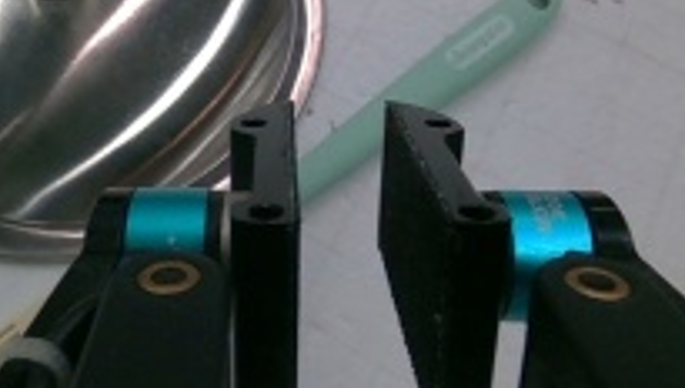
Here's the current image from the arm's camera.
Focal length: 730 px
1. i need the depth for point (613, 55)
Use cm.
Approx. 21.9 cm.
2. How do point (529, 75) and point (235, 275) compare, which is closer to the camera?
Point (235, 275).
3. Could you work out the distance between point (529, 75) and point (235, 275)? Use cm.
Approx. 15.6 cm.
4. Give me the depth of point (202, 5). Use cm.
Approx. 20.0 cm.
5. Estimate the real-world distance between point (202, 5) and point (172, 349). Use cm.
Approx. 15.7 cm.
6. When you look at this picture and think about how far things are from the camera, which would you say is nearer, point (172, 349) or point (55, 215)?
Point (172, 349).
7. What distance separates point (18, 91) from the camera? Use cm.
Approx. 18.2 cm.
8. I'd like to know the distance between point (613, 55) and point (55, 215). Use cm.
Approx. 16.4 cm.
